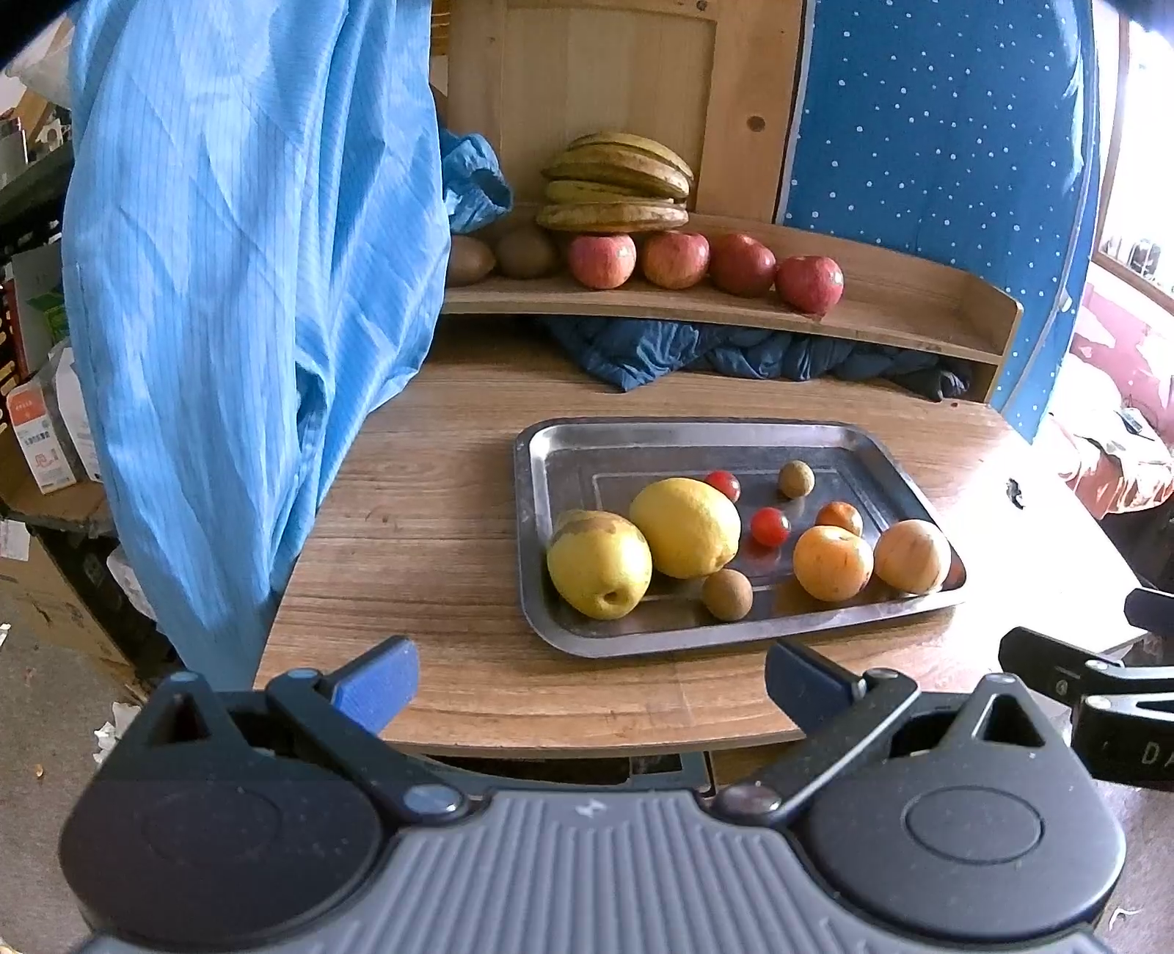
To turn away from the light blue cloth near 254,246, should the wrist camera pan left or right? right
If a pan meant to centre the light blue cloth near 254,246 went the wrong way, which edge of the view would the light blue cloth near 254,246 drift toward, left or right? left
